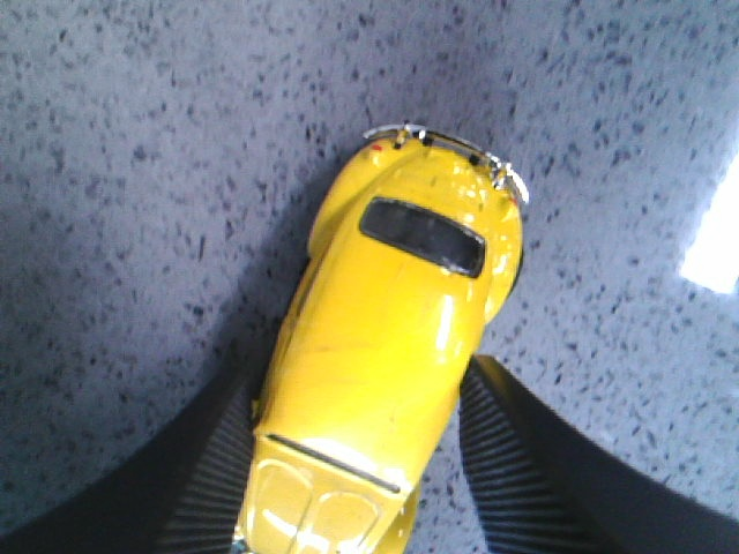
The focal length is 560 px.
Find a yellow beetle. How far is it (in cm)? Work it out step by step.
Location: (413, 245)
Edges: (284, 321), (460, 380)
Apparent size = √((460 − 284)² + (380 − 321)²) = 186 px
Actual size ≈ 3.7 cm
Depth = focal length × actual size / apparent size = 560 × 3.7 / 186 = 11.1 cm
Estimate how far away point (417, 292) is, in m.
0.112
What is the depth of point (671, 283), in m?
0.147
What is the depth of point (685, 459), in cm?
15.2
